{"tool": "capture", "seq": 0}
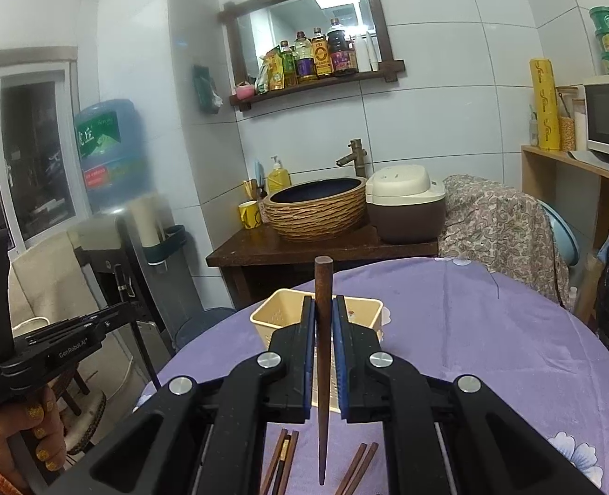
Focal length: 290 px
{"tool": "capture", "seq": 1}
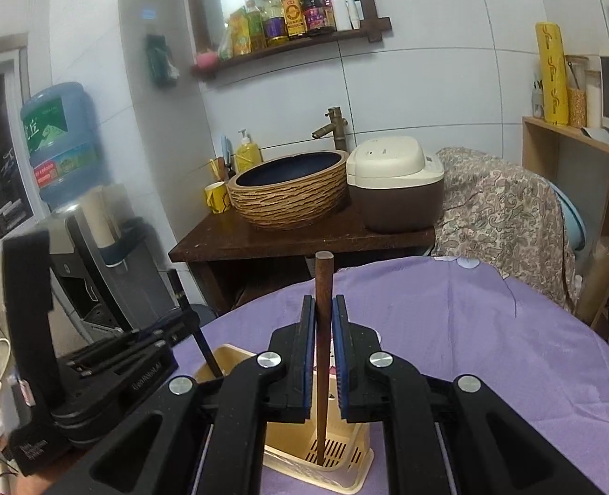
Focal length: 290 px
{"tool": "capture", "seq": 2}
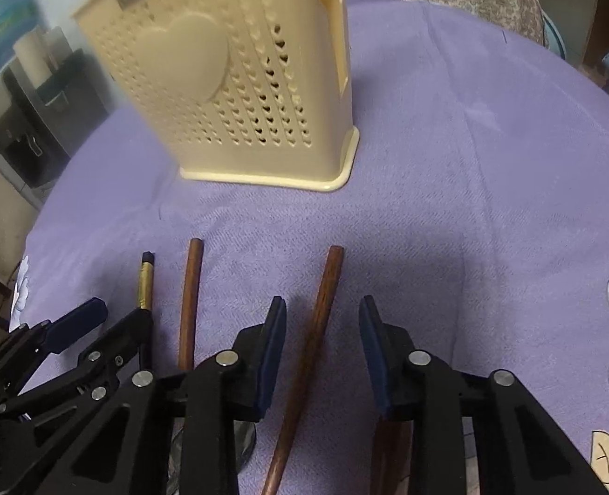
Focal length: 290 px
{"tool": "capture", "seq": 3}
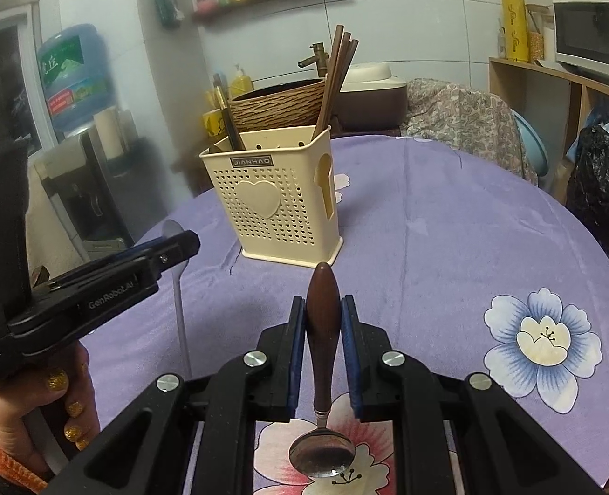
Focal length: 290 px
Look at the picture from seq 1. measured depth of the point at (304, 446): 25 cm
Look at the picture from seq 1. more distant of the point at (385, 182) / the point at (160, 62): the point at (160, 62)
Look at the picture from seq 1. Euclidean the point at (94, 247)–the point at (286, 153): 78 cm
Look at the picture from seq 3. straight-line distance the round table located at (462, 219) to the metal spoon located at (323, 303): 32 cm
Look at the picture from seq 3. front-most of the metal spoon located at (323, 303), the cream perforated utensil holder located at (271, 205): the metal spoon
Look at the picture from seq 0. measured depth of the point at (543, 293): 69 cm
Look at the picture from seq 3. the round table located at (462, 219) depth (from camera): 35 cm
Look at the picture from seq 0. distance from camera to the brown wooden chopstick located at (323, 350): 12 cm
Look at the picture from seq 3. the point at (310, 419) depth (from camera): 21 cm
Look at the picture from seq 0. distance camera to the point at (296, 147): 121 cm
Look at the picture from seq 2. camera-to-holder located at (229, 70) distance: 11 cm
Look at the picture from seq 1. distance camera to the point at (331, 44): 83 cm
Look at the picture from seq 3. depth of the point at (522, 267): 26 cm
